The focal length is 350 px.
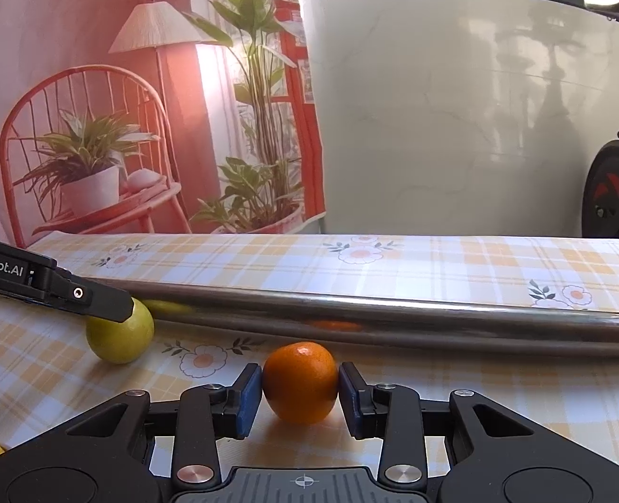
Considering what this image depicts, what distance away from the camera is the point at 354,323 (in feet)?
0.632

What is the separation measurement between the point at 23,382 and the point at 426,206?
128.1cm

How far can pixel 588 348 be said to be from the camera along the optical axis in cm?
15.0

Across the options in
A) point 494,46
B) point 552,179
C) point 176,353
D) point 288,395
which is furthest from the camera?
point 552,179

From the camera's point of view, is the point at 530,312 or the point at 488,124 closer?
the point at 530,312

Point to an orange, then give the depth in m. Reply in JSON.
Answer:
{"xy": [300, 381], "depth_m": 0.126}

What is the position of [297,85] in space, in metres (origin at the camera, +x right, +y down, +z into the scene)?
(-0.035, -0.510, 0.997)

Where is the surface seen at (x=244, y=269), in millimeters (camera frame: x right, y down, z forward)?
(-57, 16, 310)

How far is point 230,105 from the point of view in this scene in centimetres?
86.3

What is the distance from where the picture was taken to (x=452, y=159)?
3.812ft

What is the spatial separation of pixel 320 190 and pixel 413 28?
668 millimetres

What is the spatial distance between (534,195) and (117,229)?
1.339m

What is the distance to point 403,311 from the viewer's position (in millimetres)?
185

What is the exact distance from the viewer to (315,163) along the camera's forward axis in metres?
1.124

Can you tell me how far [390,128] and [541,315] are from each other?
1123 millimetres

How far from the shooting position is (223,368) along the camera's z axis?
0.199m

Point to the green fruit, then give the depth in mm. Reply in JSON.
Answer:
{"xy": [120, 336], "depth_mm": 191}

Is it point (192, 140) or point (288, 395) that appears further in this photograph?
point (192, 140)

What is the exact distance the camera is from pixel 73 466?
0.047 meters
